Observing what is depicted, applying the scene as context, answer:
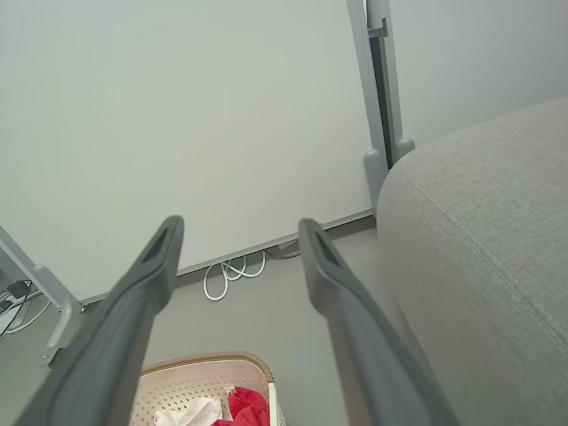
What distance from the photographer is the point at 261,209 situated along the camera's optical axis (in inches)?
29.71

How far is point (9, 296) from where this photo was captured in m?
1.059

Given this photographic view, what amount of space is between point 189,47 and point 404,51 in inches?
17.37

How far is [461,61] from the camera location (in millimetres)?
649

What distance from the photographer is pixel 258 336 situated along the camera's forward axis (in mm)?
664

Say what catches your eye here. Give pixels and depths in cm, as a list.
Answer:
- seat (512, 237): 26.6 cm
- basket (199, 378): 49.0 cm
- clothing (247, 406): 45.7 cm

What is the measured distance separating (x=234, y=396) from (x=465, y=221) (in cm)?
43.5

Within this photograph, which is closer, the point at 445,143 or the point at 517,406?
the point at 517,406

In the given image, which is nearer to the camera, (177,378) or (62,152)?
(177,378)

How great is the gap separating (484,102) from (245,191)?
23.19 inches

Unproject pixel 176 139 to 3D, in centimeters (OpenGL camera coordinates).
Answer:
(-24.5, 16.7, -62.8)

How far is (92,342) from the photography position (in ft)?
0.184

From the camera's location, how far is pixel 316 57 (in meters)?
0.595

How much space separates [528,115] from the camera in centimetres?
40.5

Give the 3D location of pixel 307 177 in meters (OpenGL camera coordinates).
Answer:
(0.055, 0.089, -0.730)

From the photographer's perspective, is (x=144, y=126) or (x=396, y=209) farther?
(x=144, y=126)

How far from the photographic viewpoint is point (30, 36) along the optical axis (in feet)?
1.576

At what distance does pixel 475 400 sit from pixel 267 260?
2.086ft
